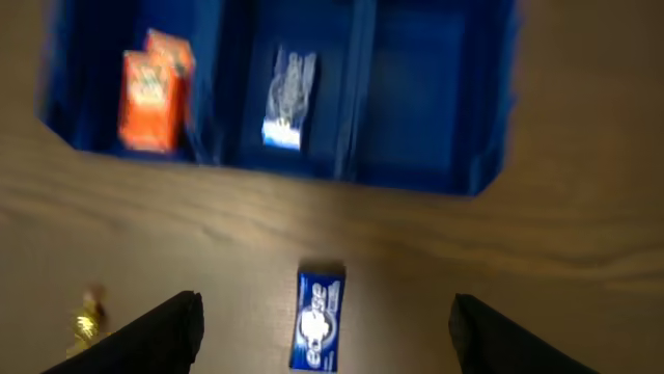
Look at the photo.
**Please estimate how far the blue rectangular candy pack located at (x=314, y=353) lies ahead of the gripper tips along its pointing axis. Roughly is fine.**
approx. 9 centimeters

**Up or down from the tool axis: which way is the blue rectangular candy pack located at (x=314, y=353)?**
down

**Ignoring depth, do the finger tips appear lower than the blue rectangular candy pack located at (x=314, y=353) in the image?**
no

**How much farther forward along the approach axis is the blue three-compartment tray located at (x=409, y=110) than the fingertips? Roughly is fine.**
approx. 22 centimeters

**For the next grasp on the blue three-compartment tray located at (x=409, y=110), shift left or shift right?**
right

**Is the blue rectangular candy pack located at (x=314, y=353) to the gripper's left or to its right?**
left

